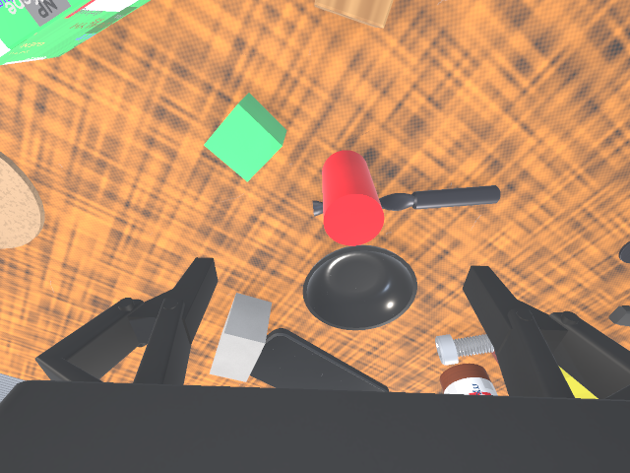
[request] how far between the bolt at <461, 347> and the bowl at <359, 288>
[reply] 110 mm
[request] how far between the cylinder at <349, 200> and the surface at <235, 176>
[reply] 91 mm
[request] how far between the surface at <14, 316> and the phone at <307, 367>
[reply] 267 mm
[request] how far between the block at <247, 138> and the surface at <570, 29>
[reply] 170 mm
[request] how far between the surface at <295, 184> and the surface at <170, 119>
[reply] 82 mm
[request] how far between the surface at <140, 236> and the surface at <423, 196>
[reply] 200 mm
